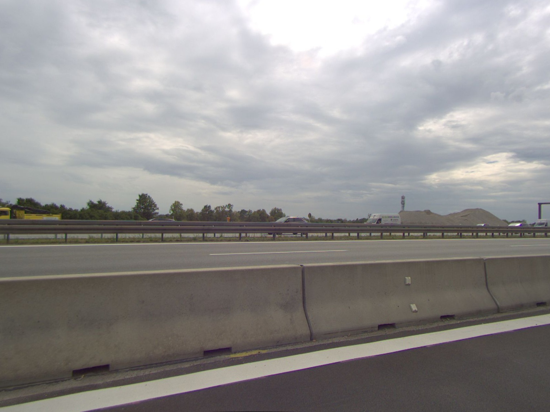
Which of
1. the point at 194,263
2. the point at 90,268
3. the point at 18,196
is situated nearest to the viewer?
the point at 90,268

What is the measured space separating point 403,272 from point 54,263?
8.15 metres

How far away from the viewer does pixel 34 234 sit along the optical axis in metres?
14.9

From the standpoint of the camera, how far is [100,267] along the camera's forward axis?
26.6 feet

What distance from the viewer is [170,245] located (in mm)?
12851

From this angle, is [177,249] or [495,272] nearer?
[495,272]

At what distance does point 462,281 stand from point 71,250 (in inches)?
437

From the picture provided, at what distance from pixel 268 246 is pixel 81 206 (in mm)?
55670

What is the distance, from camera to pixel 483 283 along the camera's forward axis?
578cm

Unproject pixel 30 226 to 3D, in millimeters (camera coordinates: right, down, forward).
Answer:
(-9722, 793, 12905)

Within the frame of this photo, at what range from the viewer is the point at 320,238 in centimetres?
1920

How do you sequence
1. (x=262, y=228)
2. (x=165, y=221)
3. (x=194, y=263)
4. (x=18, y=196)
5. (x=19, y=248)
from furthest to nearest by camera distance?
(x=18, y=196)
(x=262, y=228)
(x=165, y=221)
(x=19, y=248)
(x=194, y=263)

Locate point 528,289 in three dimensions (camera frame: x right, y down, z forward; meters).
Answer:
(4.41, 1.41, 6.17)

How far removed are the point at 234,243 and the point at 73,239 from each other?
691 cm

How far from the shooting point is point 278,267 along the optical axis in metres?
8.83

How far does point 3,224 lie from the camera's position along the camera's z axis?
14628 mm

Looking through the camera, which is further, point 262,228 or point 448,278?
point 262,228

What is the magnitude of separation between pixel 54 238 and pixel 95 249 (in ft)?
13.7

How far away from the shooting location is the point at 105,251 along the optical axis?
1082 cm

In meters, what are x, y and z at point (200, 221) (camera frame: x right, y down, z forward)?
(-3.67, 0.72, 16.54)

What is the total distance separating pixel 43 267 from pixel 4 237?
23.0ft

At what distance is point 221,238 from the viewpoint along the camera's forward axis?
1702 centimetres

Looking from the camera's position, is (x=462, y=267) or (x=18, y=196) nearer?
(x=462, y=267)
